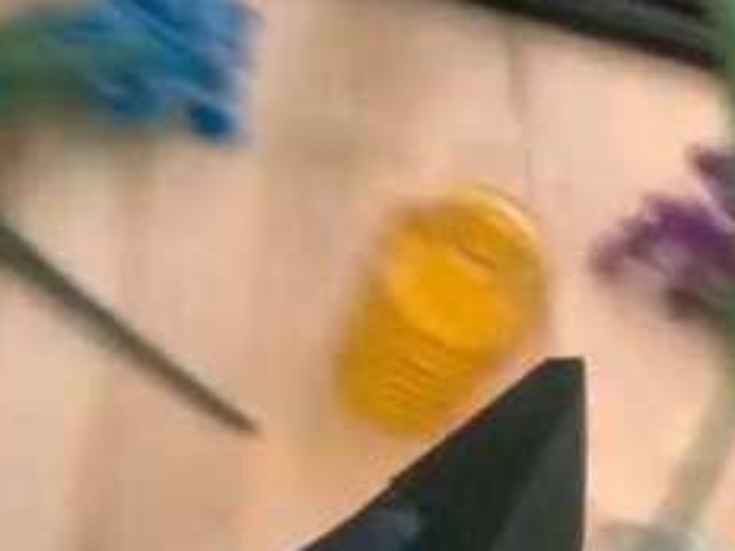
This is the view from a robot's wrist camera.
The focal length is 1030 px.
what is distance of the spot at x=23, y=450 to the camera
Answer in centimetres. 39.4 cm
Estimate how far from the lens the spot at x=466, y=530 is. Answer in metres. 0.068 m
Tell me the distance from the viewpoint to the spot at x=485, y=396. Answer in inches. 17.4 in
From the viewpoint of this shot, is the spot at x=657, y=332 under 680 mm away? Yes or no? Yes
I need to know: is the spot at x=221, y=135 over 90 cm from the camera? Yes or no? No
